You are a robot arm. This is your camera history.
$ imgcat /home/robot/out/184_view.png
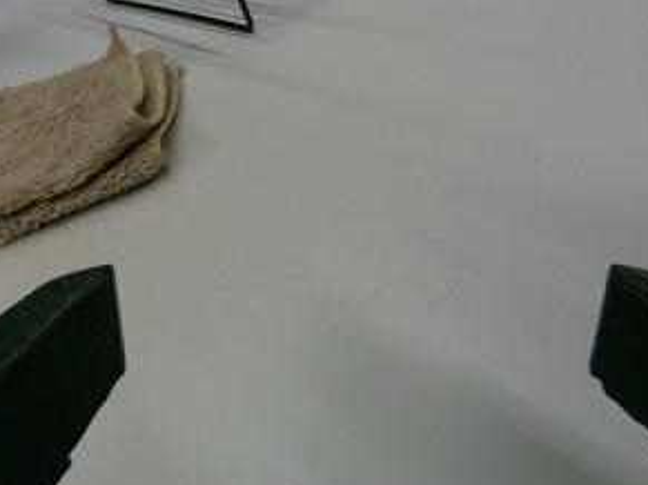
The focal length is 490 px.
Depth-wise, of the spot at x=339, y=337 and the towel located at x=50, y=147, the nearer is the spot at x=339, y=337.
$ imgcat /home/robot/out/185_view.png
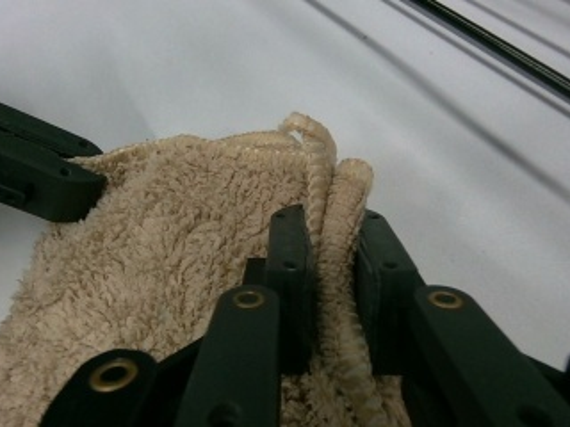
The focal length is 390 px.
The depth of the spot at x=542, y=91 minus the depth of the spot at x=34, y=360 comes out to 2 centimeters.
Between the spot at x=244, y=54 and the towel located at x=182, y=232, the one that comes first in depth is the towel located at x=182, y=232.
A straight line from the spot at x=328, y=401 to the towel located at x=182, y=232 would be 6 centimeters long.
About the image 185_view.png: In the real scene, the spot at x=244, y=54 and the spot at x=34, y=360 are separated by 13 centimeters, point to point.
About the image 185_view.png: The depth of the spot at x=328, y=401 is 8 centimeters.
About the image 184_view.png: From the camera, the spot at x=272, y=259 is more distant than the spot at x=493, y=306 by 3 centimeters.
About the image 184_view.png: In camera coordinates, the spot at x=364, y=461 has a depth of 13 centimeters.
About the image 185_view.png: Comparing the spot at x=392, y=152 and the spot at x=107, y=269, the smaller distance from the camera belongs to the spot at x=107, y=269.
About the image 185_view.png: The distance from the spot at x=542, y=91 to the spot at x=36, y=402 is 16 centimeters.
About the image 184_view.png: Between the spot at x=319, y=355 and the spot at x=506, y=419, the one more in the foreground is the spot at x=506, y=419.
